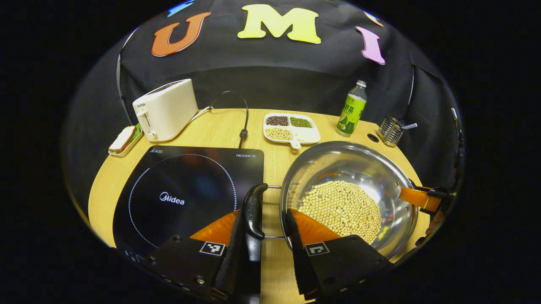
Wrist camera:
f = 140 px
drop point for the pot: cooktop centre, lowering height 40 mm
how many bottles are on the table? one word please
one
Range to the spot at pixel (176, 95)? Round it.
28 cm
From the camera's point of view, is the spot at pixel (213, 237) or the spot at pixel (350, 129) farther away?
The spot at pixel (350, 129)
Who's closer to the camera, the black induction cooktop located at (186, 194) or the cream toaster located at (166, 109)?
The black induction cooktop
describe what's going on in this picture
a gripper is reaching over a wooden table with a black cooktop and a steel pot of pale beans. behind them are a toaster, a white divided tray with beans in it, a green-labelled bottle and a wire holder. big colourful letters hang on the dark cloth at the back.
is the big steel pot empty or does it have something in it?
partly filled with pale beans
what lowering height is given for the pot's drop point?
40 mm
